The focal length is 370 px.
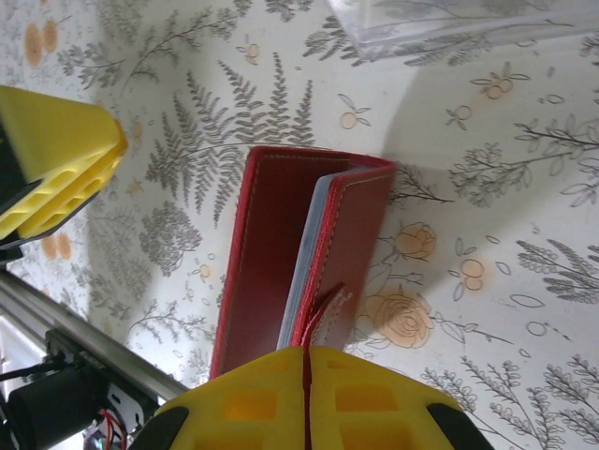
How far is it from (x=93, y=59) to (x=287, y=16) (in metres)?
0.203

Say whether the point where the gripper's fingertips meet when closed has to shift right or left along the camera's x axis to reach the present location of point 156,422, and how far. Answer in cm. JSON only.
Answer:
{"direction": "left", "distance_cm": 2.5}

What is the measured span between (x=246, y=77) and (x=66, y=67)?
0.224m

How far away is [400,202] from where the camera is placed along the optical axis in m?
0.168

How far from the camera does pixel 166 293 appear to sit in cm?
28.6

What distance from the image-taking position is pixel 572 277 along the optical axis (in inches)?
5.26

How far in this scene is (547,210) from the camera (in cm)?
13.5

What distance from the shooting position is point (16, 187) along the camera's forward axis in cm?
12.2

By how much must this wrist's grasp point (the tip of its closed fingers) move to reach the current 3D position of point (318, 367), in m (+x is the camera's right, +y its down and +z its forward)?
(0.002, -0.005, -0.016)

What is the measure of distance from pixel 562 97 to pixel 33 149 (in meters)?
0.186

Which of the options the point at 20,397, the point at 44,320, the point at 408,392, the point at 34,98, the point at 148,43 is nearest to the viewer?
the point at 408,392

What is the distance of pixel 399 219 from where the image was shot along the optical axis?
0.169m

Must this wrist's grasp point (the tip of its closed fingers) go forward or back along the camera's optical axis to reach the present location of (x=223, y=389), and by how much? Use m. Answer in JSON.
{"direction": "back", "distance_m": 0.024}

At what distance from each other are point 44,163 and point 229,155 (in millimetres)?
111

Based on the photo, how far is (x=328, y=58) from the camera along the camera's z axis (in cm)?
17.8

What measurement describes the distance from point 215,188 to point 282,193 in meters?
0.128

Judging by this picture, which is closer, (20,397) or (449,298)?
(449,298)

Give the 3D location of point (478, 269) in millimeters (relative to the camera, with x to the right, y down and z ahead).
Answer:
(74, 19, 152)

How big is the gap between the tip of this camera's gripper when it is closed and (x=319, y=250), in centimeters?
3.1

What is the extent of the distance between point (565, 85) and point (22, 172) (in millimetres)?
190

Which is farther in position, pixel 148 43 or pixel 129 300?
pixel 129 300

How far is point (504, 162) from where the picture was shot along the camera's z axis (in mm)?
141

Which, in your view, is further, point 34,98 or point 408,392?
point 34,98

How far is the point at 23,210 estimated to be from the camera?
133 millimetres

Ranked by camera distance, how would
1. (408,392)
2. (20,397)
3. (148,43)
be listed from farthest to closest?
(20,397) > (148,43) > (408,392)

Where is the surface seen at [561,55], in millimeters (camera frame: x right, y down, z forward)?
(91, -59, 127)

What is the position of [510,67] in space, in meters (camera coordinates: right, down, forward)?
(0.078, -0.059, 0.136)
